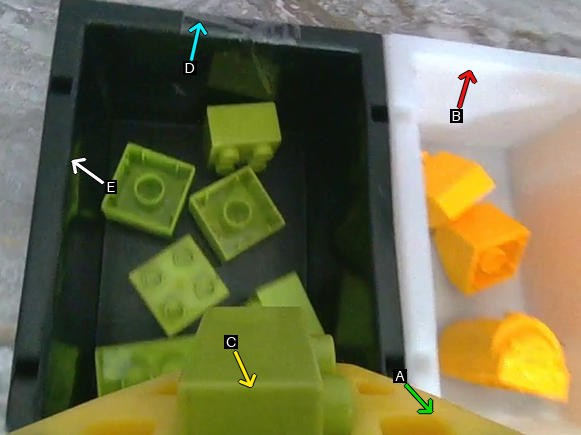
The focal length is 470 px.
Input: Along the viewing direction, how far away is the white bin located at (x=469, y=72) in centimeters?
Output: 19.5
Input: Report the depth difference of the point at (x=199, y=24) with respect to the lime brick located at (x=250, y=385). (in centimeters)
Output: 10.6
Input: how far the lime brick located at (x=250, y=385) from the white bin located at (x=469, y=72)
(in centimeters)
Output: 17.4
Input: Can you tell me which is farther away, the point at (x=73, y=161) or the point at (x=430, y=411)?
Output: point at (x=73, y=161)
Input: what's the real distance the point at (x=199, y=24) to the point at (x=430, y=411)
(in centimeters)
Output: 14.7
